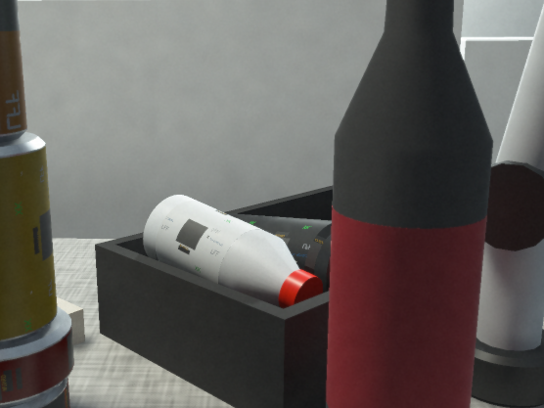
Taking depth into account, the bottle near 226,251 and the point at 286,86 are 0.48 meters apart.
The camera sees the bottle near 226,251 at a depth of 0.48 meters.
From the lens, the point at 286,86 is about 0.93 meters away.
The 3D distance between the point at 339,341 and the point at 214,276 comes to 0.14 meters.
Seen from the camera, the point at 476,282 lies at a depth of 0.36 meters.
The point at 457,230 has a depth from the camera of 0.34 meters.
